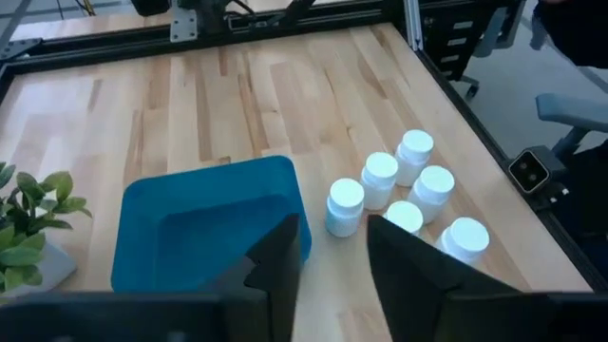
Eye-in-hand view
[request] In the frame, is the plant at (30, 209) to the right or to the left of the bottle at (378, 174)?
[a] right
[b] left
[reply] [b]
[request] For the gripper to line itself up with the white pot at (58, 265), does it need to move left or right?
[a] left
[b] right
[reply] [a]
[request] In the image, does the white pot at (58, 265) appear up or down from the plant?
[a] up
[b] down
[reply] [b]
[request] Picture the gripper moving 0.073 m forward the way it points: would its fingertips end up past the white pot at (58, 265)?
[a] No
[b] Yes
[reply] [a]
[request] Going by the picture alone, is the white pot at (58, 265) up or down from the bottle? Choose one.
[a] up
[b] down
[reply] [b]
